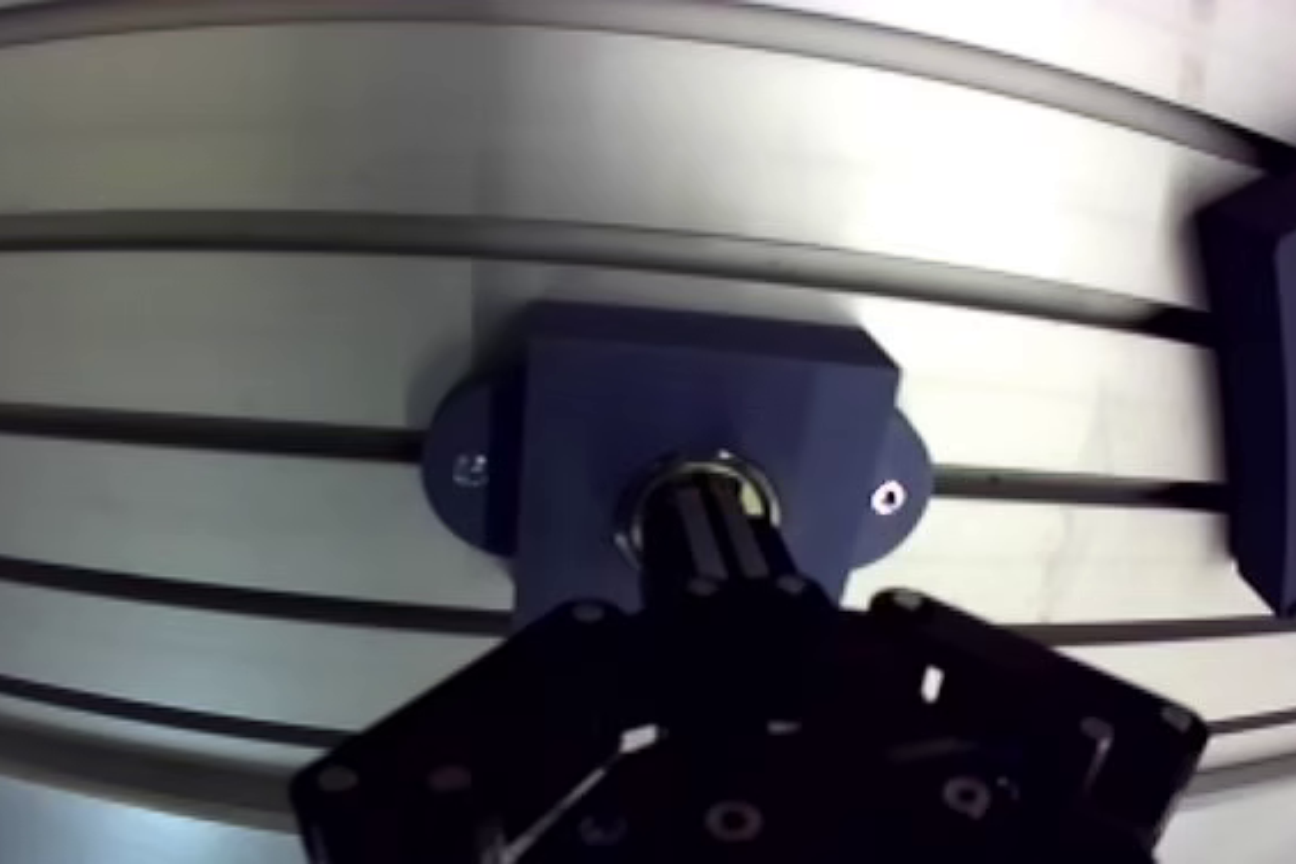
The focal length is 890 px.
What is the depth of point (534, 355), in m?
0.17
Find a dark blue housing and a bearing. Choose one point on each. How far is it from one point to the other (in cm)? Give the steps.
Dark blue housing: pixel (580, 426), depth: about 17.3 cm
Bearing: pixel (656, 488), depth: about 17.6 cm
Offset across the image: about 2.0 cm
Depth offset = 17.6 - 17.3 = 0.3 cm
Total distance = sqrt(offset across the image^2 + depth offset^2) = sqrt(2.0^2 + 0.3^2) = 2.0 cm
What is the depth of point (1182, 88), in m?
0.16
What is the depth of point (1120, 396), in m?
0.19
